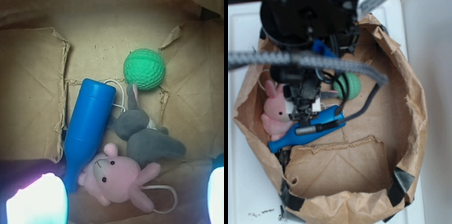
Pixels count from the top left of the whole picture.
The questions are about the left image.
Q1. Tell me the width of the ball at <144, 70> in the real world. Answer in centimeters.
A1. Approx. 4.1 cm.

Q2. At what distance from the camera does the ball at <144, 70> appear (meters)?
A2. Approx. 0.190 m.

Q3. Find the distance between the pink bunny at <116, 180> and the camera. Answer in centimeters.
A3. Approx. 16.6 cm.

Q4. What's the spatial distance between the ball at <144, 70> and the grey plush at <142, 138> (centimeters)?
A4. Approx. 6.3 cm.

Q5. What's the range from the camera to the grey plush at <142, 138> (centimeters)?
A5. Approx. 18.0 cm.

